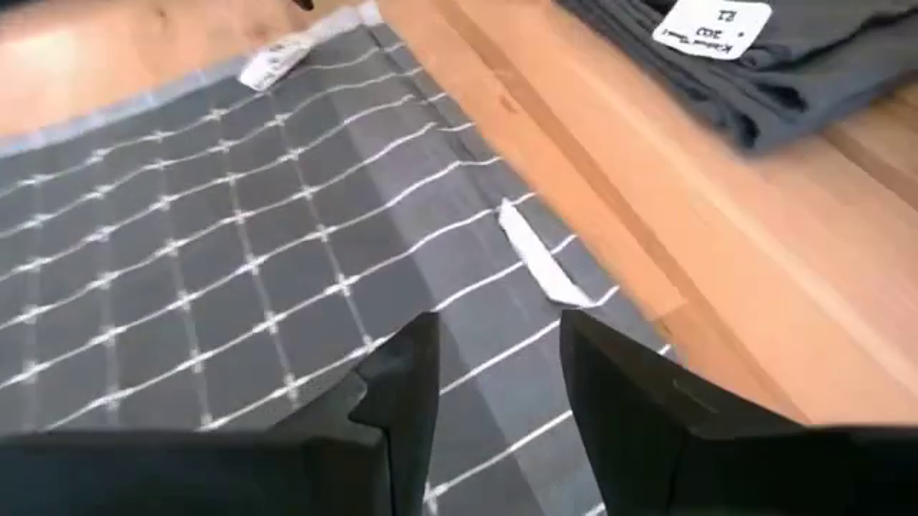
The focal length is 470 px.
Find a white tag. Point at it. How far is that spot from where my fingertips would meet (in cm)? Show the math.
Where the fingertips would meet: at (505, 339), depth ~ 10.9 cm
White tag: at (709, 27), depth ~ 24.2 cm
Ahead = object depth - fingertip depth = 24.2 - 10.9 = 13.3 cm
Right of the fingertips ~ 12.0 cm
Down from the fingertips ~ -14.1 cm
Straight-line distance = sqrt(ahead**2 + right**2 + down**2) = sqrt(13.3**2 + 12.0**2 + (-14.1)**2) = 22.8 cm
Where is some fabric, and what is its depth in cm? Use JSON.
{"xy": [829, 56], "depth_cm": 22.6}
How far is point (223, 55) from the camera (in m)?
0.31
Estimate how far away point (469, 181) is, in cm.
23.3
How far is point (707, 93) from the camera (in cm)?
23.6
